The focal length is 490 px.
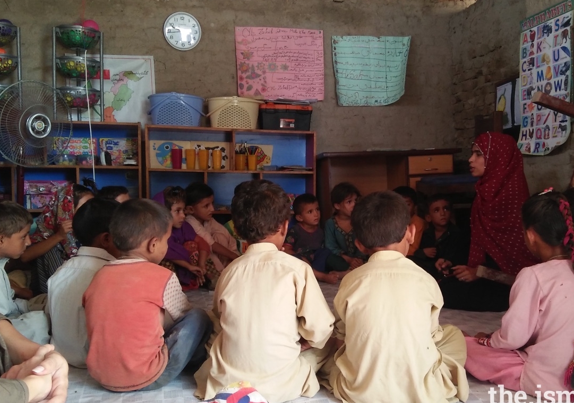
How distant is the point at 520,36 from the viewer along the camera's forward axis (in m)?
3.79

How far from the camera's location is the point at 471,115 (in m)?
5.03

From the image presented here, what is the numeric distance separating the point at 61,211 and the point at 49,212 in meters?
0.17

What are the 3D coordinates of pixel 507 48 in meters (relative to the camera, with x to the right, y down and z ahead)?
(2.02, -1.40, 4.33)

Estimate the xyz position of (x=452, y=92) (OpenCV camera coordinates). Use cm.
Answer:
(187, -124, 540)

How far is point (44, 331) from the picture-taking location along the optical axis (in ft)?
7.71

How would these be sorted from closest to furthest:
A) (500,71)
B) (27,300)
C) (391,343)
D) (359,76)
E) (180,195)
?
(391,343) < (27,300) < (180,195) < (500,71) < (359,76)

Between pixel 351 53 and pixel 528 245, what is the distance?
3670 millimetres

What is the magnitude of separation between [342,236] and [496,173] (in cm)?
136

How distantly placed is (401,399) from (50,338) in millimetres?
1672

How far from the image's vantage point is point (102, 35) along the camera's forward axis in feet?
15.0

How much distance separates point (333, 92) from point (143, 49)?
2010mm

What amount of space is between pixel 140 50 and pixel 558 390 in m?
4.56

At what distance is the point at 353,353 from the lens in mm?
1787

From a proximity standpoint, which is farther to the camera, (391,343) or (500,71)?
(500,71)

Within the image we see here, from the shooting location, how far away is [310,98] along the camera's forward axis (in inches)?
204

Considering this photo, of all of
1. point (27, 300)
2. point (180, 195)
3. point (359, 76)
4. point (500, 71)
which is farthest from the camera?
point (359, 76)

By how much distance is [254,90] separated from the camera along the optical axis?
5.07 meters

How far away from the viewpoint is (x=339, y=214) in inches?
160

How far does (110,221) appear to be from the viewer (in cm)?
220

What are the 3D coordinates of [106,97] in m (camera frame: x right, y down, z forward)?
(-1.77, -1.02, 4.82)

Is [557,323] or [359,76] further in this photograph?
[359,76]

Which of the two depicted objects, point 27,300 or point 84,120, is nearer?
point 27,300
